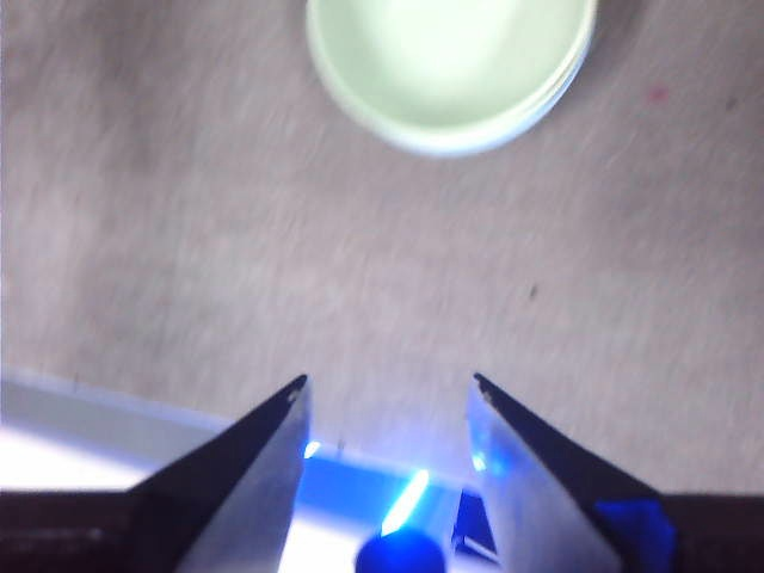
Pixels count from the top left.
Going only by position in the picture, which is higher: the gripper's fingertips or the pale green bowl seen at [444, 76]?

The pale green bowl seen at [444, 76]

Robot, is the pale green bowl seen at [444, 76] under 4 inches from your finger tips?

No

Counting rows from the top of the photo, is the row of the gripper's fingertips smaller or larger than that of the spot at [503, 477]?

Smaller

